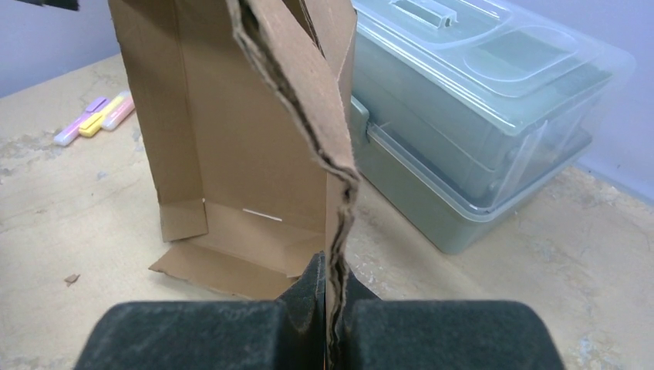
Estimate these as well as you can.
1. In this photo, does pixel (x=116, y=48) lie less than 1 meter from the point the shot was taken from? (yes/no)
Yes.
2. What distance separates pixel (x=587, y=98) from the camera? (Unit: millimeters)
294 millimeters.
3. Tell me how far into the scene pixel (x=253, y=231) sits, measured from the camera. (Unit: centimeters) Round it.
44 centimeters.
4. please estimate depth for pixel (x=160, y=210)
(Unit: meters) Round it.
0.44 meters.
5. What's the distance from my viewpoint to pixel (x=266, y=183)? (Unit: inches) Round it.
16 inches.
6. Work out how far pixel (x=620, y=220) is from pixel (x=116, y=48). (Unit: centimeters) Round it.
98 centimeters.
